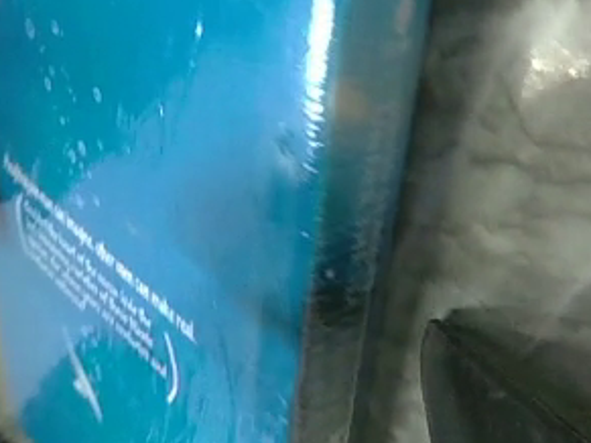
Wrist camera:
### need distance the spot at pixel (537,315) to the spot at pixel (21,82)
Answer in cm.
Estimated: 13.5 centimeters.

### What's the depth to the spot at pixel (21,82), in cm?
It's about 19.7 centimeters away.

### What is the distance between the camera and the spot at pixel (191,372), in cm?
Approximately 17.5 centimeters.

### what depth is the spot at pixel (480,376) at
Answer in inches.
Its depth is about 4.7 inches.

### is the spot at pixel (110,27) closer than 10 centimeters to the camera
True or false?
False.

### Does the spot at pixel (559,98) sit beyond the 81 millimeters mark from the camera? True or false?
True.

